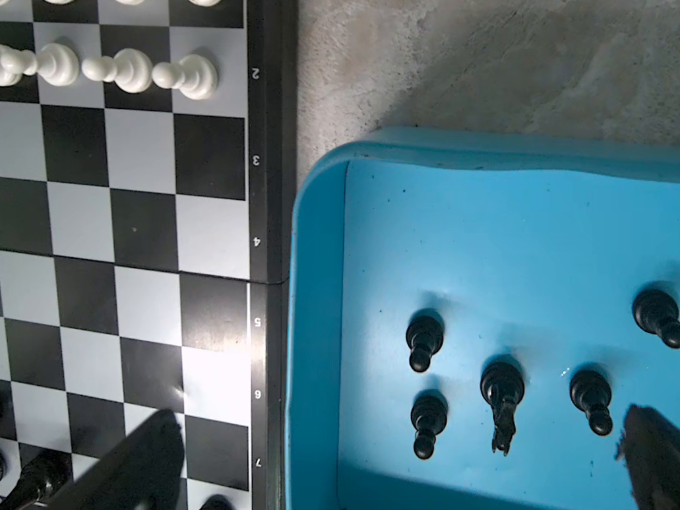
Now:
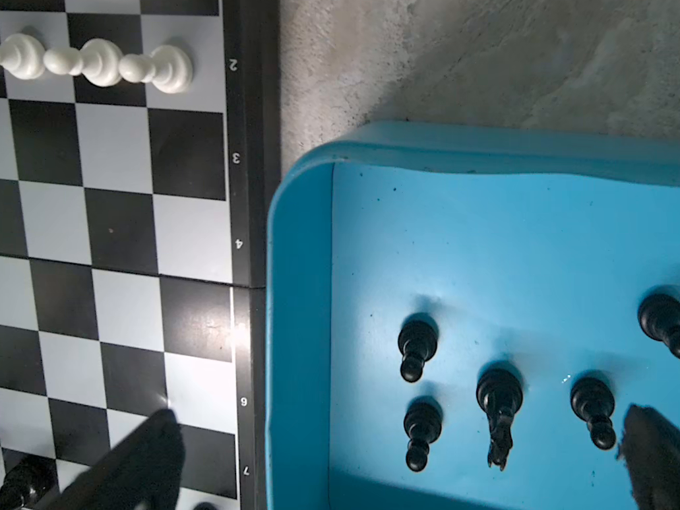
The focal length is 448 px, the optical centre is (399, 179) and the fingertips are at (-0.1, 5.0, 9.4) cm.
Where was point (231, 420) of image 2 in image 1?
[244, 413]
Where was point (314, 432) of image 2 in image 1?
[326, 424]
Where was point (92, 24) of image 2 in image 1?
[123, 34]
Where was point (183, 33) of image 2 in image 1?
[209, 44]
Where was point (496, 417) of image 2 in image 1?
[500, 405]
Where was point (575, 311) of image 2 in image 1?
[572, 307]
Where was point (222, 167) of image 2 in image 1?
[243, 169]
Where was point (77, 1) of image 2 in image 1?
[110, 14]
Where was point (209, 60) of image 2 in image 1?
[233, 69]
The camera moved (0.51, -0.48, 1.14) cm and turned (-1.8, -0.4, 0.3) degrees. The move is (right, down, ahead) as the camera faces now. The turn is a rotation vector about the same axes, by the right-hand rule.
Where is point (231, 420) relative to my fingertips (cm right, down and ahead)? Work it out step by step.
Same point in image 1: (244, 413)
Lens distortion: small
Without the rotation = (244, 413) rotated by (1.8, 0.4, -0.3) degrees = (251, 396)
Shift in y = 396 - 420 = -24 px
Pixels from centre = 396 - 179 = 217 px
Depth = (focal length * move down - pixels from centre * move ahead) / shift = (448 * (-0.48) - 217 * 1.14) / (-24) = (-215.04 - 247.38) / (-24) = -462.42 / (-24) = 19.3 cm
Right of the camera: about -7.3 cm
Down from the camera: about 9.8 cm
Offset = (right, down, depth) - fingertips = (-7.3, 9.8, 19.3) - (-0.1, 5.0, 9.4) = (-7.2, 4.8, 9.9) cm
If I closed now, would that point be between the fingertips? no
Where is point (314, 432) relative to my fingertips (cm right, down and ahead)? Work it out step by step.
Same point in image 1: (326, 424)
Lens distortion: small
Without the rotation = (326, 424) rotated by (1.8, 0.4, -0.3) degrees = (332, 406)
Shift in y = 406 - 432 = -26 px
Pixels from centre = 406 - 179 = 227 px
Depth = (focal length * move down - pixels from centre * move ahead) / shift = (448 * (-0.48) - 227 * 1.14) / (-26) = (-215.04 - 258.78) / (-26) = -473.82 / (-26) = 18.2 cm
Right of the camera: about -3.5 cm
Down from the camera: about 9.7 cm
Offset = (right, down, depth) - fingertips = (-3.5, 9.7, 18.2) - (-0.1, 5.0, 9.4) = (-3.4, 4.7, 8.8) cm
If I closed now, would that point be between the fingertips? no
